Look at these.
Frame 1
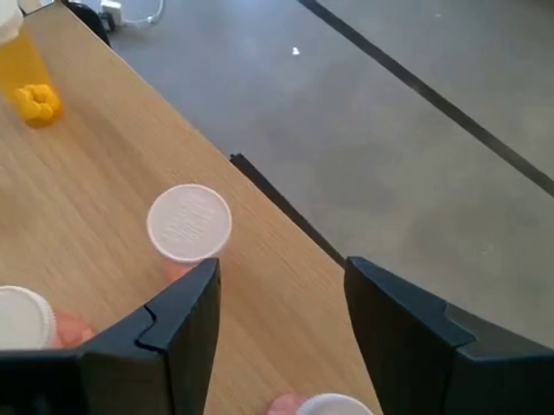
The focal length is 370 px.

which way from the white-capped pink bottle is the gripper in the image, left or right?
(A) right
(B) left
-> A
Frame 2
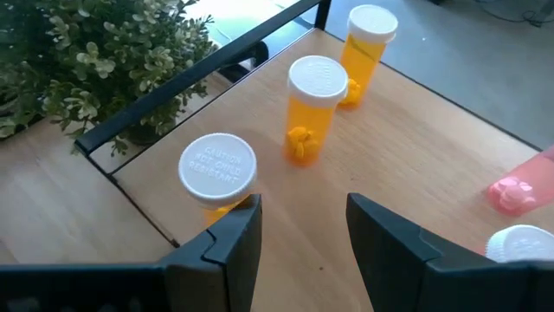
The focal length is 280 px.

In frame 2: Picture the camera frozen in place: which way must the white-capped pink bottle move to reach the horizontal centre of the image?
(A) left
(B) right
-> A
